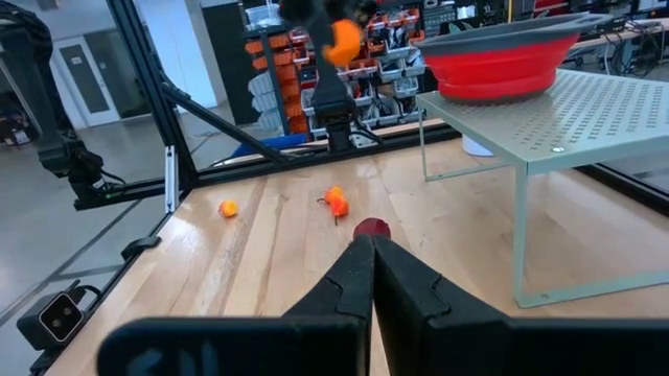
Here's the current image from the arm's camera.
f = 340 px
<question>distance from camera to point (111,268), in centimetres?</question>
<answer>225 cm</answer>
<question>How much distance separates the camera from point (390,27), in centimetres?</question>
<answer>221 cm</answer>
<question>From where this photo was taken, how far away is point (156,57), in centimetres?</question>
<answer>68 cm</answer>
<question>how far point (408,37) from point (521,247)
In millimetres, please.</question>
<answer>2245 mm</answer>
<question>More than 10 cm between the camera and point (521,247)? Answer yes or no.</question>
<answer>Yes</answer>
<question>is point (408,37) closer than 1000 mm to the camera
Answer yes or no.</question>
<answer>No</answer>
